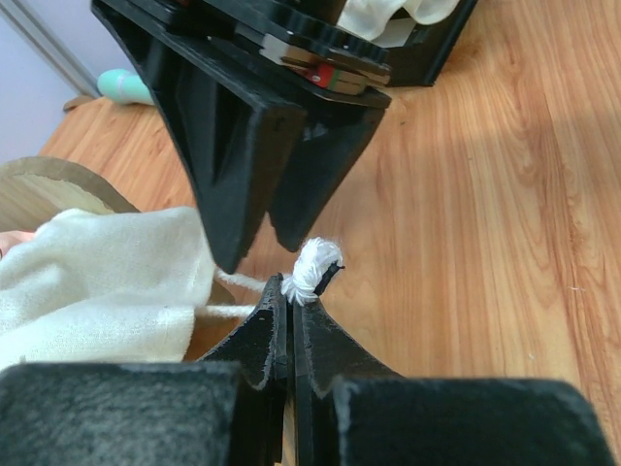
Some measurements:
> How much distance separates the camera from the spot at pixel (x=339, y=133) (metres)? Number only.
0.186
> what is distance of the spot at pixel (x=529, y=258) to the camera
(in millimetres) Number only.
216
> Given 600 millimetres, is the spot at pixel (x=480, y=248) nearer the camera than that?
yep
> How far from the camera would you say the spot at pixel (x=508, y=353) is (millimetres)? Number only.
193
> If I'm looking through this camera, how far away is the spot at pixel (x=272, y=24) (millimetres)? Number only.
126
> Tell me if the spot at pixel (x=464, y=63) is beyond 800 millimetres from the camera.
nope
